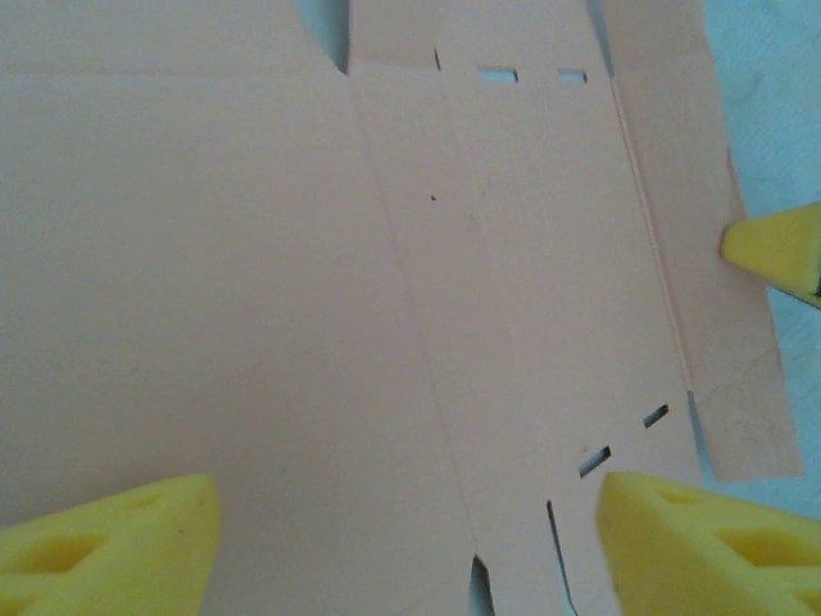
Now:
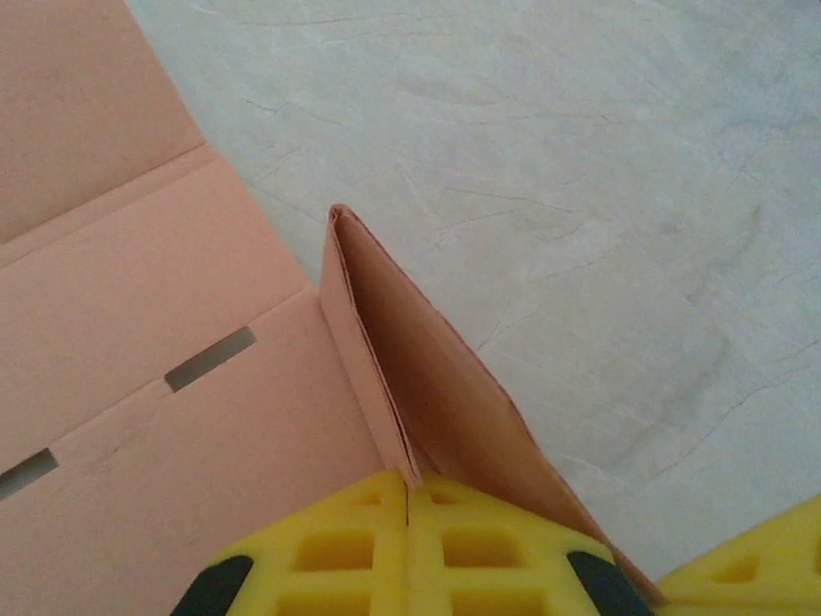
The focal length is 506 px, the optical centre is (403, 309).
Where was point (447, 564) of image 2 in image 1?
on the gripper
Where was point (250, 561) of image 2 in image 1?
on the gripper
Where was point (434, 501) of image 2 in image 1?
on the gripper
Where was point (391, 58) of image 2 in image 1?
out of view
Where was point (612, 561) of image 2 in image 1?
on the gripper
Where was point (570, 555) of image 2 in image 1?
on the gripper
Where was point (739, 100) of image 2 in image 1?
out of view
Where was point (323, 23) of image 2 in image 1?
out of view
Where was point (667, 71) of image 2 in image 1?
out of view
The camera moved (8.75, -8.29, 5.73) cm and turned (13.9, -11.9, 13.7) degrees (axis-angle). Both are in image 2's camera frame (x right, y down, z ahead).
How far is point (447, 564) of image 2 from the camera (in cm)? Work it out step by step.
Match in image 1: it moves with the camera, so can't triangulate
Depth by eye: about 6.4 cm
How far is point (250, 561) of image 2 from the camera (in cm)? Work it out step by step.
Match in image 1: it moves with the camera, so can't triangulate
Depth by eye: about 6.1 cm
